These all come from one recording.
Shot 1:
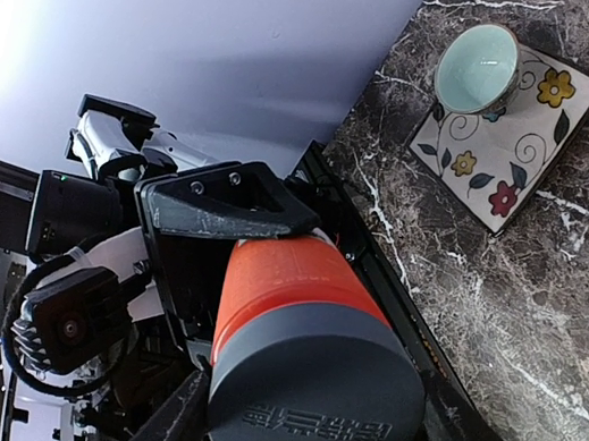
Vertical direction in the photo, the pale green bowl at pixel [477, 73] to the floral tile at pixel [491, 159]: down.
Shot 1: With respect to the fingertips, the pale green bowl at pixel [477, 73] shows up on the right side of the frame.
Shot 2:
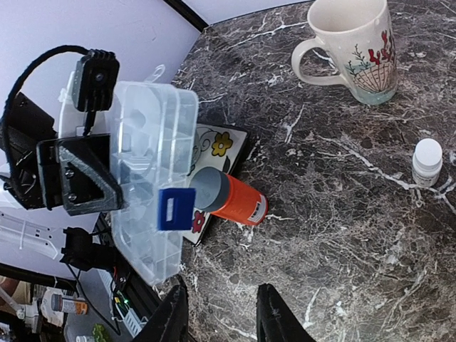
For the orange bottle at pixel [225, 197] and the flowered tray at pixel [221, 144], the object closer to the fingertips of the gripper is the orange bottle.
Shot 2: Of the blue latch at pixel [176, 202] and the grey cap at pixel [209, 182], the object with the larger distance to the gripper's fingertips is the grey cap.
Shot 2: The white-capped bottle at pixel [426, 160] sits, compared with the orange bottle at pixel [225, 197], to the right in the photo.
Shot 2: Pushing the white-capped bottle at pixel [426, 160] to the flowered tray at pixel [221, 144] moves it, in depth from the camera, farther
